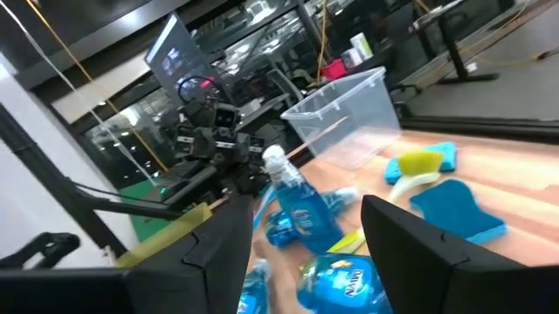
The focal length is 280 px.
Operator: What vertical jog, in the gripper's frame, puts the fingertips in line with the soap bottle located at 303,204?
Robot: 13.5 cm down
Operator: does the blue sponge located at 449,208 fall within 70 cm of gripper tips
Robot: yes
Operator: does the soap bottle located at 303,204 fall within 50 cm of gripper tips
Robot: yes
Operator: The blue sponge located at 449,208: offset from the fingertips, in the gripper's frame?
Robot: 18.3 cm right, 11.7 cm down and 19.6 cm forward
